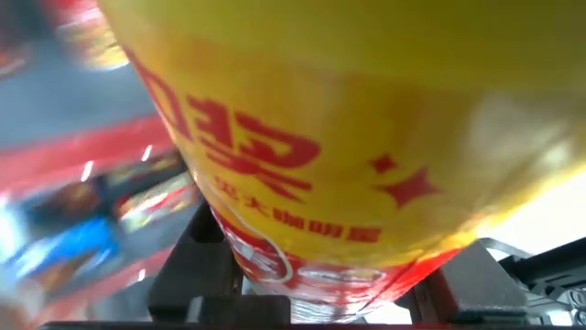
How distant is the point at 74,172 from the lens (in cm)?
27.5

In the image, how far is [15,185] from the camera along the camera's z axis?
0.250 m

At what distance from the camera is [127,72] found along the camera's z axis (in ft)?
1.005

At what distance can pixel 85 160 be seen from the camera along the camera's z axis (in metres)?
0.275

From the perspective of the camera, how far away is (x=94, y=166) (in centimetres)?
28.4

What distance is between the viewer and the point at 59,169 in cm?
26.4

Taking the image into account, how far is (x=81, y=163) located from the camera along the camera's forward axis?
27.4cm
